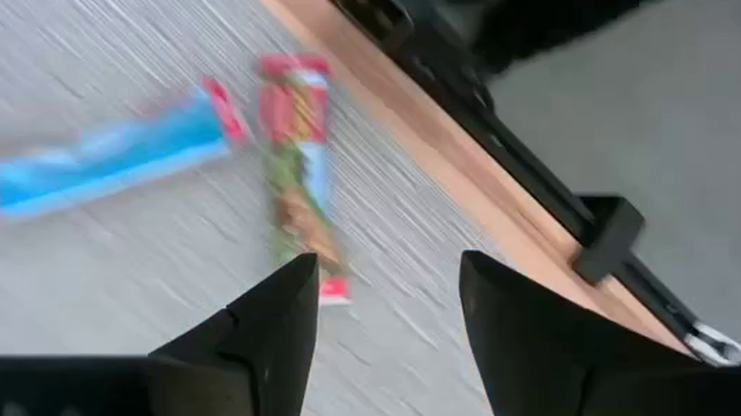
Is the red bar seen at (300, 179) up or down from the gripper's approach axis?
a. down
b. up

a. down

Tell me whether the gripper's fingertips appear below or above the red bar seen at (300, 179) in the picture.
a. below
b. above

a. below

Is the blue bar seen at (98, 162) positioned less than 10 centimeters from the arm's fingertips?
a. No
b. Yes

a. No

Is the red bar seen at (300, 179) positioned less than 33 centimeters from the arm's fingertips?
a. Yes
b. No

a. Yes

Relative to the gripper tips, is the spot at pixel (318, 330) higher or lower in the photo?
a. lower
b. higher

a. lower

